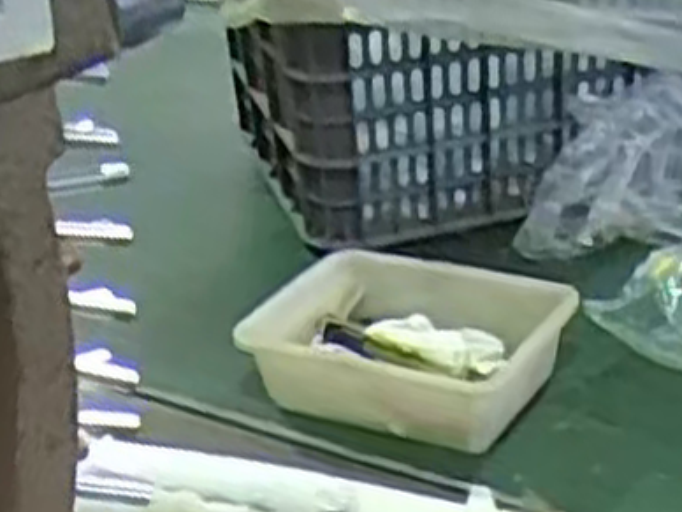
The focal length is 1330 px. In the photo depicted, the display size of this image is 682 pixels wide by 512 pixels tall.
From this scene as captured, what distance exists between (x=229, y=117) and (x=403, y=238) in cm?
44.2

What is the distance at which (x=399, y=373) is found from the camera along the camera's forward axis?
39.17 inches

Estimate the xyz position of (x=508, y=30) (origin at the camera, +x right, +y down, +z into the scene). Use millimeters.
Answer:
(160, -214, 1274)

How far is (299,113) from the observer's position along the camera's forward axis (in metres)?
1.334

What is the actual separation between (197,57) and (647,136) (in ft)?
2.111

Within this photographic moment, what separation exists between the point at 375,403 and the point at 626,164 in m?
0.437

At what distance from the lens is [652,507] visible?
932mm

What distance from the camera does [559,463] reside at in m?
0.981

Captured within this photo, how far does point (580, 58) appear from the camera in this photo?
1312 mm

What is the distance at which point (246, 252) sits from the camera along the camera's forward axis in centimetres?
142.2

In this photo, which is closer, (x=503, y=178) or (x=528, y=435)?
(x=528, y=435)

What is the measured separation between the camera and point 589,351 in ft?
3.539

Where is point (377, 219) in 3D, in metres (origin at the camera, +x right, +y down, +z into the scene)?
(0.037, -0.037, 1.355)

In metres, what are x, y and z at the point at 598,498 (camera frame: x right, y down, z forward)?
(0.186, 0.175, 0.946)

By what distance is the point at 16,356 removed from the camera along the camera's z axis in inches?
9.23

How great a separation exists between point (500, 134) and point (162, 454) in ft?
1.781

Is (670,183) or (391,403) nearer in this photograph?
(391,403)

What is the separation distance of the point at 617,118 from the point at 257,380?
480 millimetres

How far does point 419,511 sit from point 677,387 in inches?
10.73

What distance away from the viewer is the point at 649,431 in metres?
1.011

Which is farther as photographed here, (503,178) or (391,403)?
(503,178)
